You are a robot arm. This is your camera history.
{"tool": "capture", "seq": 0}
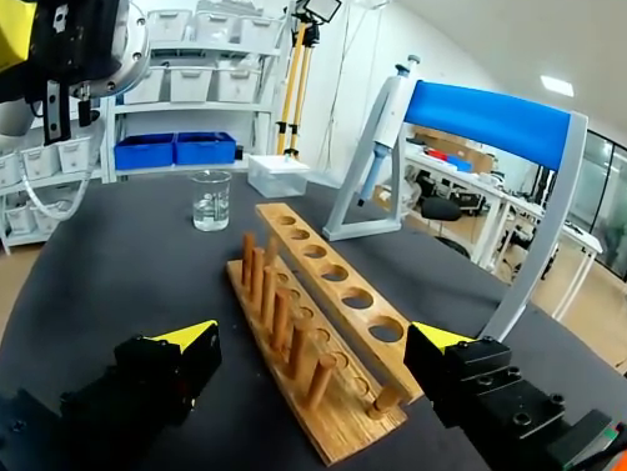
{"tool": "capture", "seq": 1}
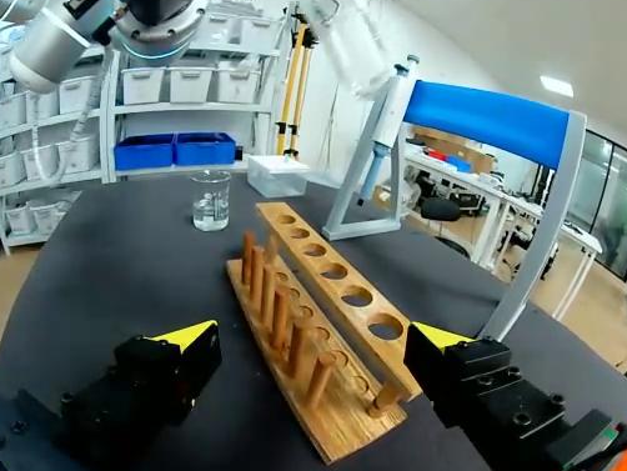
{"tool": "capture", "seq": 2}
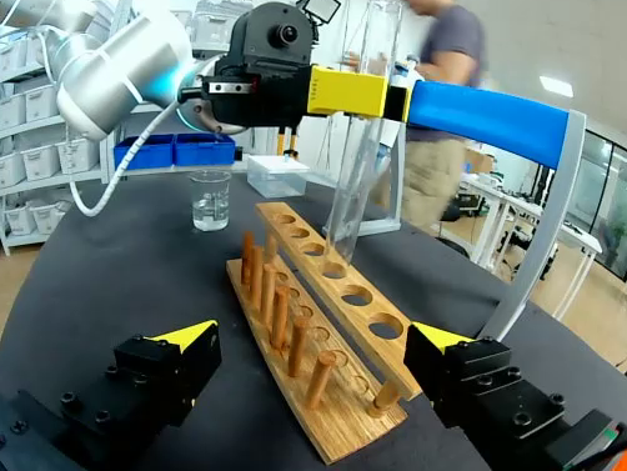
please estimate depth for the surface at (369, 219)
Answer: 52.2 centimetres
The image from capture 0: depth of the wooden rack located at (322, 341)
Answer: 21.7 centimetres
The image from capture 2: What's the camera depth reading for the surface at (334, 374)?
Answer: 18.5 centimetres
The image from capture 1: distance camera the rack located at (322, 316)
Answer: 24.5 centimetres
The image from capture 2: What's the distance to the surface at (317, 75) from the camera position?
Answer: 11.9 centimetres
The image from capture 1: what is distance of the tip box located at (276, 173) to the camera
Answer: 53.3 centimetres
